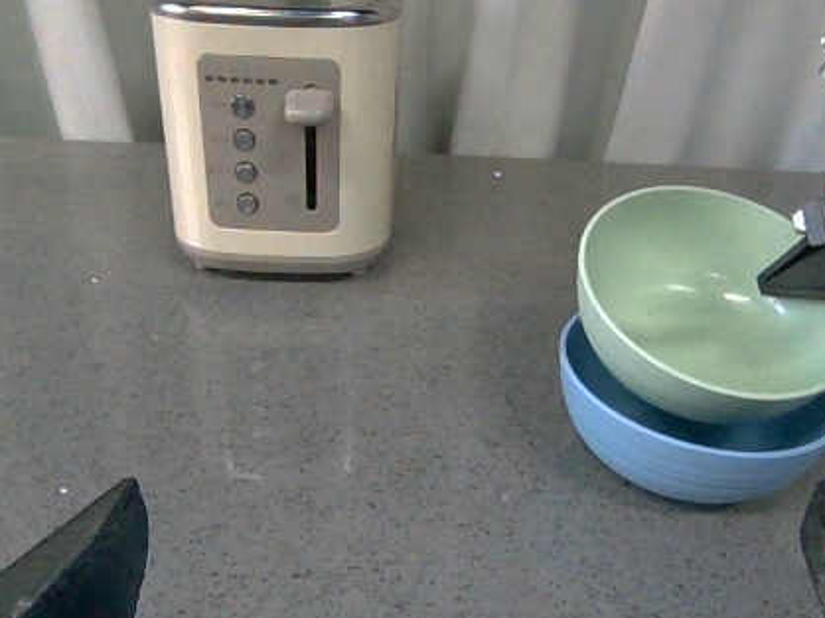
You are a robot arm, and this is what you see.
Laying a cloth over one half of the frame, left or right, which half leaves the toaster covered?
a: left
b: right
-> a
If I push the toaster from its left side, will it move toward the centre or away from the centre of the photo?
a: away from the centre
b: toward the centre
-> b
